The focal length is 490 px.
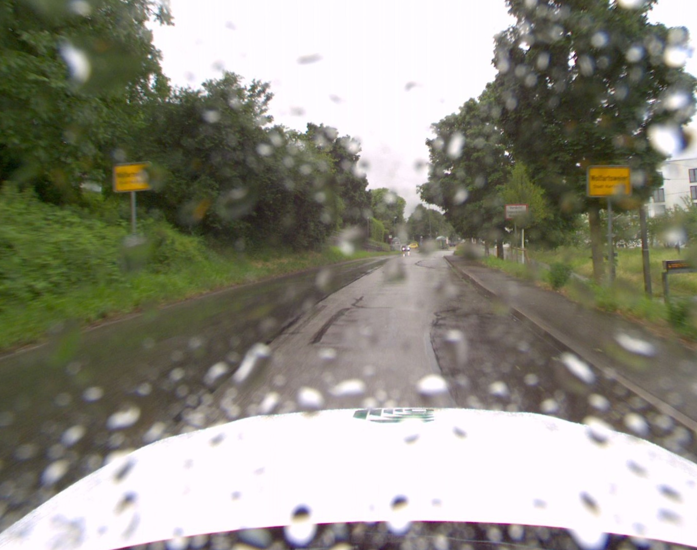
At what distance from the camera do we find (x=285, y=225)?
23582 mm

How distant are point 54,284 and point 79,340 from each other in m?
1.05

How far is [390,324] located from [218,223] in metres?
13.2

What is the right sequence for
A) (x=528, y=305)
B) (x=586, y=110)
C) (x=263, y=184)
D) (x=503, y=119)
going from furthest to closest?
(x=263, y=184) → (x=503, y=119) → (x=586, y=110) → (x=528, y=305)

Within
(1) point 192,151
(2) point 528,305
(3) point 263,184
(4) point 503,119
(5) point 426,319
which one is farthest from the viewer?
(3) point 263,184

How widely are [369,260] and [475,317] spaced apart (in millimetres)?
41680

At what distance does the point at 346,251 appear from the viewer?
41150 mm

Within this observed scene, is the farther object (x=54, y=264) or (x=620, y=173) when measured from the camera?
(x=620, y=173)

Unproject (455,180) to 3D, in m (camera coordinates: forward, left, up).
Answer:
(30.31, -6.78, 5.94)

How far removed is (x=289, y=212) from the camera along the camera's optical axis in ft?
79.3

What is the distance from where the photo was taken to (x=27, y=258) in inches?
339

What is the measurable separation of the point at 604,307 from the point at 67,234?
32.5 ft

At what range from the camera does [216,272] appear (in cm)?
1440

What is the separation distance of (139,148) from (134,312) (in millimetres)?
8770

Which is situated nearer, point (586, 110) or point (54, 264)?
point (54, 264)

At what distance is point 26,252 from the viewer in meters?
8.61

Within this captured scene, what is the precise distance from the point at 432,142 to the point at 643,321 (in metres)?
26.4

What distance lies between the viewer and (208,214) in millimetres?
16335

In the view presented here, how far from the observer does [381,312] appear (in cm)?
881

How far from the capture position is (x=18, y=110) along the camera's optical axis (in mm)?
12758

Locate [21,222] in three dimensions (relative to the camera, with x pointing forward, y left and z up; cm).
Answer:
(957, 599, 101)

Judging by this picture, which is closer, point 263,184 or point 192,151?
point 192,151

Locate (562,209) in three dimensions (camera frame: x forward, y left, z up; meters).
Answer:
(13.11, -5.93, 1.81)
